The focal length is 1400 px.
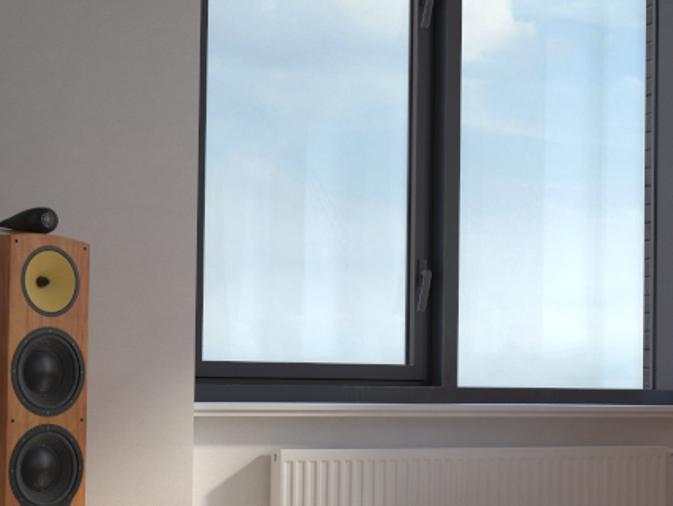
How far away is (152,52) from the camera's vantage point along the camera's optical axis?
421cm

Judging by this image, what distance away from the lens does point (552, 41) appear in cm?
521

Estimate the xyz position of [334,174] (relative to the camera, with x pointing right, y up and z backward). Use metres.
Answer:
(0.00, 0.27, -4.87)

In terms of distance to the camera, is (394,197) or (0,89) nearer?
(0,89)

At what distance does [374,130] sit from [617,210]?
1.01m

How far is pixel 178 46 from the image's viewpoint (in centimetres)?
424

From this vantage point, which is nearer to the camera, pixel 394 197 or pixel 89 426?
pixel 89 426

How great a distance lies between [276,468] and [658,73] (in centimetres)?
223

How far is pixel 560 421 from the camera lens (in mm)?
4732

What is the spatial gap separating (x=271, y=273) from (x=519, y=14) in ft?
4.45

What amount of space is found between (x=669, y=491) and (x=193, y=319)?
185 cm

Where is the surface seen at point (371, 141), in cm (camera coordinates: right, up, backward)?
(12, 39, -493)

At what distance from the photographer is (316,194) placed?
4844 millimetres

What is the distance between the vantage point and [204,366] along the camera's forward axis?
4611mm

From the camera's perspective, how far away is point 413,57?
197 inches

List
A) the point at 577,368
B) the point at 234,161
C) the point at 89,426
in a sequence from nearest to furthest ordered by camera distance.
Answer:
the point at 89,426 → the point at 234,161 → the point at 577,368

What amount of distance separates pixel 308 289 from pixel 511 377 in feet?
2.72

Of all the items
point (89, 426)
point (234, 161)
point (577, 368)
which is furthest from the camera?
point (577, 368)

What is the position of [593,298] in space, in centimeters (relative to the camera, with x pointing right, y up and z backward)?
(96, -17, -517)

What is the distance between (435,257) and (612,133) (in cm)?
91

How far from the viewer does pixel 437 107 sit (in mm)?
4961

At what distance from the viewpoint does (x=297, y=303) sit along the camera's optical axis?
478 cm

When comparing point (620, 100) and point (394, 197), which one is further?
point (620, 100)
